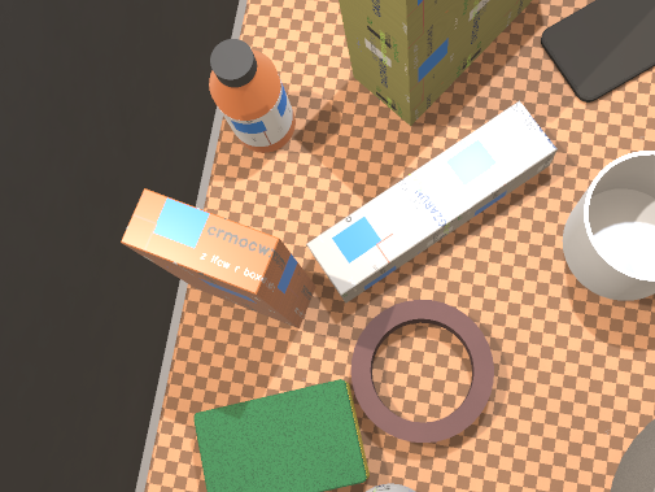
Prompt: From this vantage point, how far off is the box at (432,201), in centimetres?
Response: 59.3

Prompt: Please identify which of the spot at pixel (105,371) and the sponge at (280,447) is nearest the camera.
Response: sponge at (280,447)

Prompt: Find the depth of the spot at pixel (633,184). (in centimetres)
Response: 60.3

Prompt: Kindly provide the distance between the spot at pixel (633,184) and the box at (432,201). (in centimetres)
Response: 15.5

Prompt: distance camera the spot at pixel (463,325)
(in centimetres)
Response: 58.6

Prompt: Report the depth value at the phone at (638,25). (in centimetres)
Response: 63.8

